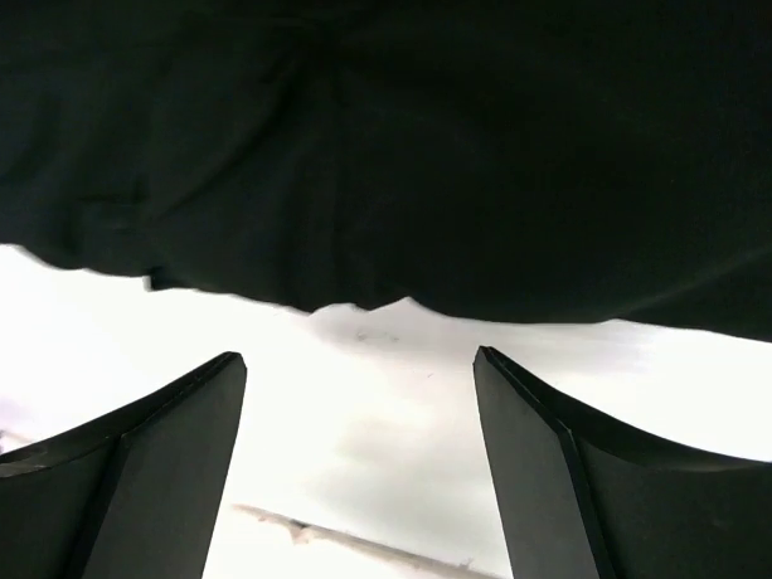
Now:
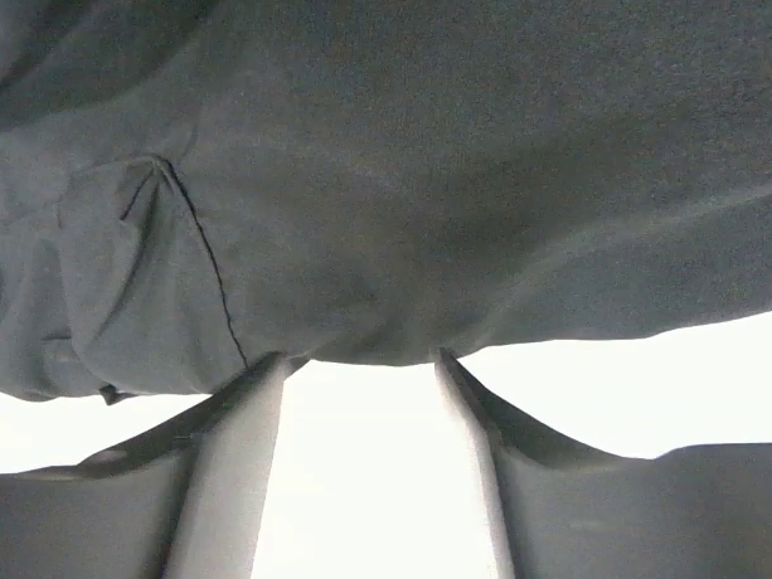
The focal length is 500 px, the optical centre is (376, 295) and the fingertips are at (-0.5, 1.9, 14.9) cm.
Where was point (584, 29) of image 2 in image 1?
out of view
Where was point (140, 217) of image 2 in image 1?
[281, 85]
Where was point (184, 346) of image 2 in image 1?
[275, 245]
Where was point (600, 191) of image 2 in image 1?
out of view
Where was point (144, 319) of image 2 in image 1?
[242, 205]
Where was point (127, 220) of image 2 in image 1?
[271, 85]
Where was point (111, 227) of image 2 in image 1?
[234, 88]
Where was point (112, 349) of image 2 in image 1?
[189, 227]
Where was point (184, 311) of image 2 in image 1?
[290, 206]
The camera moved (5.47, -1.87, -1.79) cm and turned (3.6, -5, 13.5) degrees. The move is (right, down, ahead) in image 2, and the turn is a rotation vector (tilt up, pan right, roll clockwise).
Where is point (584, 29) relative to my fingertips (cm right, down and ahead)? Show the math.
Match in image 1: out of view, so can't triangulate
Depth by eye ≈ 13.2 cm
Right of the camera = (x - centre x) × depth / focal length = (584 - 376) × 13.2 / 500 = 5.5 cm
Down from the camera = (y - centre y) × depth / focal length = (29 - 295) × 13.2 / 500 = -7.0 cm
From the fingertips = (right, down, depth) - fingertips = (5.5, -7.0, 13.2) - (-0.5, 1.9, 14.9) = (6.0, -8.9, -1.7) cm
Would closing now pinch that exact spot? no
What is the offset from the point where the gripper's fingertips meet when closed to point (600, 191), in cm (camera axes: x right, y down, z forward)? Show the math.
Match in image 1: out of view, so can't triangulate
Depth by eye ≈ 14.4 cm
Right of the camera = (x - centre x) × depth / focal length = (600 - 376) × 14.4 / 500 = 6.5 cm
Down from the camera = (y - centre y) × depth / focal length = (191 - 295) × 14.4 / 500 = -3.0 cm
From the fingertips = (right, down, depth) - fingertips = (6.5, -3.0, 14.4) - (-0.5, 1.9, 14.9) = (7.0, -4.9, -0.5) cm
Would closing now pinch that exact spot? no
